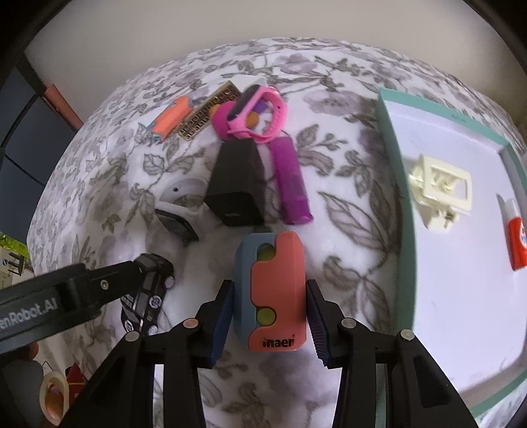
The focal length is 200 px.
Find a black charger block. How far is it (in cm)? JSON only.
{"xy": [235, 195], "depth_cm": 11.3}
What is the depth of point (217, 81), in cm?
23.8
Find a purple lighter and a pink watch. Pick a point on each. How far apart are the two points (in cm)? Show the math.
Purple lighter: pixel (291, 189), depth ≈ 14.2 cm
Pink watch: pixel (257, 93), depth ≈ 13.7 cm
Difference across the image ≈ 8.7 cm
Depth difference = 14.2 − 13.7 = 0.5 cm
Distance = √(difference across the image² + depth difference²) = √(8.7² + 0.5²) = 8.7 cm
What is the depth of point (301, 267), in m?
0.11
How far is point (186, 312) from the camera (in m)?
0.13
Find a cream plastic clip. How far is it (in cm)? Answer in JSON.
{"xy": [434, 178], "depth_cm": 10.5}
